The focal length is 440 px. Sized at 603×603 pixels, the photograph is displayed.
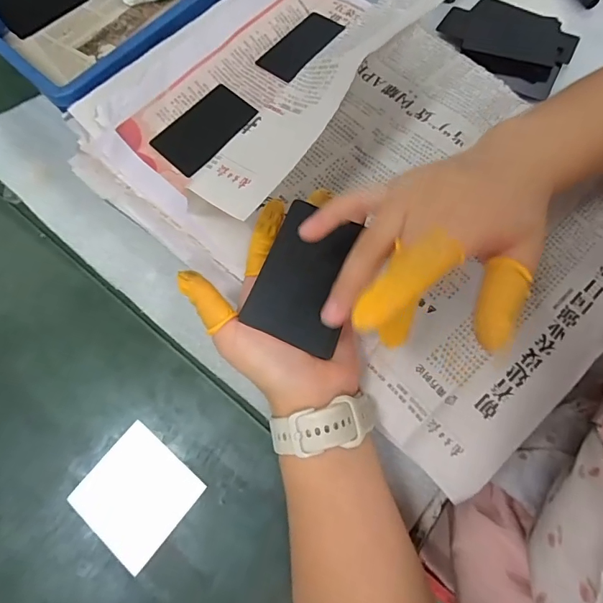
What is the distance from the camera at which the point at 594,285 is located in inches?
12.47

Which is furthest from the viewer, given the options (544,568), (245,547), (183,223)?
(183,223)

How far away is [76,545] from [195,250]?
218mm

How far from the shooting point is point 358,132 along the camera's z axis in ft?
1.140

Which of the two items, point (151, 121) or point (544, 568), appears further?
point (151, 121)

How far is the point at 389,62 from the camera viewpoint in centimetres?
36.5

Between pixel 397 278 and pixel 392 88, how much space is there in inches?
9.51

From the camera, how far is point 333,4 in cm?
39.9

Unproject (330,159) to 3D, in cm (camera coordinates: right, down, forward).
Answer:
(2.3, -11.6, 34.0)

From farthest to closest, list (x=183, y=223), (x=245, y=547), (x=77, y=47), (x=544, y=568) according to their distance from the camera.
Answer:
(x=77, y=47)
(x=183, y=223)
(x=245, y=547)
(x=544, y=568)

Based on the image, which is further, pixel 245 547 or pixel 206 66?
pixel 206 66

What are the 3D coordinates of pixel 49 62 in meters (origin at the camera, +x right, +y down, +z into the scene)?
(-0.264, -0.253, 0.427)

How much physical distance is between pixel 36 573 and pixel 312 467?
209 mm

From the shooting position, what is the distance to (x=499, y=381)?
294 mm

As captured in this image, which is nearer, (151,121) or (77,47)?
(151,121)

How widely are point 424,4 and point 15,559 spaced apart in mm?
471

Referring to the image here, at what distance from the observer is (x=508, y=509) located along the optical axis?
0.377m

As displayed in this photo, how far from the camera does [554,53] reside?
0.404 m

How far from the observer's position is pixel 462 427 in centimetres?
28.7

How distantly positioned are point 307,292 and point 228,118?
0.185 metres

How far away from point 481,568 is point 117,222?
41.8 centimetres

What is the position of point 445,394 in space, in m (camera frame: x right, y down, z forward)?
(0.093, 0.057, 0.293)

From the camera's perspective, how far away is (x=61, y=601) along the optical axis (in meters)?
0.298
